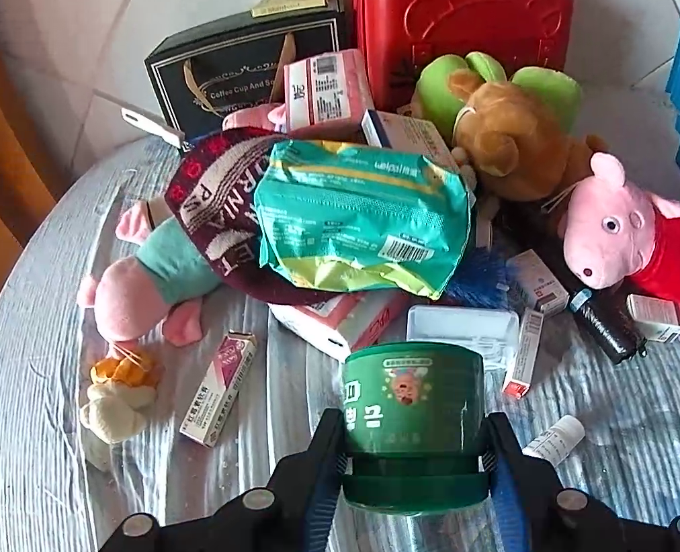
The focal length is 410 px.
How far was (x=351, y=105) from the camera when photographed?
0.373 m

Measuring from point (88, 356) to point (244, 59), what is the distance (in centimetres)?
39.9

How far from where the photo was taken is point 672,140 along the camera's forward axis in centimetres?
49.2

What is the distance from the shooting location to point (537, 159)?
30.0cm

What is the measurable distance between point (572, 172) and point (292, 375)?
317 mm

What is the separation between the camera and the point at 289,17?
1.462 feet

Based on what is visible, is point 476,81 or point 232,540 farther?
point 476,81

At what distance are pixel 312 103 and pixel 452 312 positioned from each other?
0.787 feet

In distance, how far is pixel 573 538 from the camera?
0.057 meters

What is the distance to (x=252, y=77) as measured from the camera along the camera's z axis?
1.632ft

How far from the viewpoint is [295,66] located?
15.91 inches

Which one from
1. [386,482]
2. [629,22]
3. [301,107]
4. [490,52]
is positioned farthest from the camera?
[629,22]

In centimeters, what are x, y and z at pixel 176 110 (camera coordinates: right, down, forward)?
(-23.6, -23.2, 51.8)

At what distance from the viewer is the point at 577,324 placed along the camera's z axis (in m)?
0.327

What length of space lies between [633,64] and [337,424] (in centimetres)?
88.6

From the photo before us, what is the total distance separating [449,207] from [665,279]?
212 millimetres

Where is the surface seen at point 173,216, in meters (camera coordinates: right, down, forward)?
(-0.159, -0.058, 0.369)

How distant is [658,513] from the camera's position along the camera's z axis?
0.215 m

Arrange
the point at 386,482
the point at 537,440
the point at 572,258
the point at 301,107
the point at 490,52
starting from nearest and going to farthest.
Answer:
the point at 386,482 < the point at 537,440 < the point at 572,258 < the point at 301,107 < the point at 490,52

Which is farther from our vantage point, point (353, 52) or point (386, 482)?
point (353, 52)

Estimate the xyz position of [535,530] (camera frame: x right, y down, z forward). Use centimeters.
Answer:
(3.6, 4.9, 6.1)

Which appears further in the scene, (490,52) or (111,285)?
(490,52)

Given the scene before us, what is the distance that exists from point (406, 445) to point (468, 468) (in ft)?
0.057
